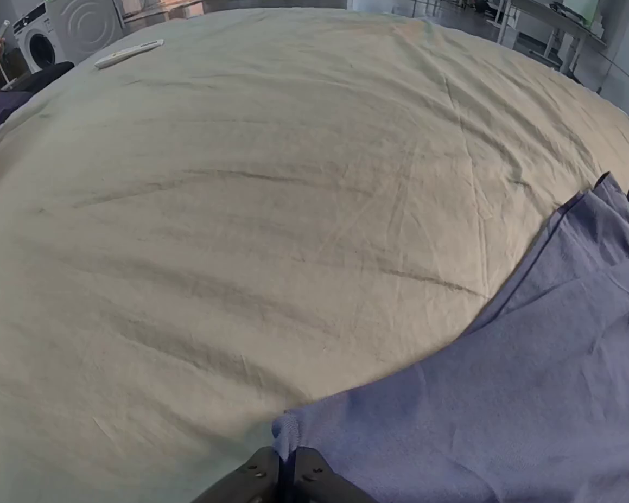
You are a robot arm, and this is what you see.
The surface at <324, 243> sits 19.9 centimeters from the camera.
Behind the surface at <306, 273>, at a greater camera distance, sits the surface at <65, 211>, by 4.3 centimeters.
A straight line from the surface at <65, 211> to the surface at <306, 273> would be 23.8 centimeters long.
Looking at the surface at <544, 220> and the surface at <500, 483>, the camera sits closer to the surface at <500, 483>.
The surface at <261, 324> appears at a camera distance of 16.4 centimeters.
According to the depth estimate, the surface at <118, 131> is 30.9 centimeters from the camera.
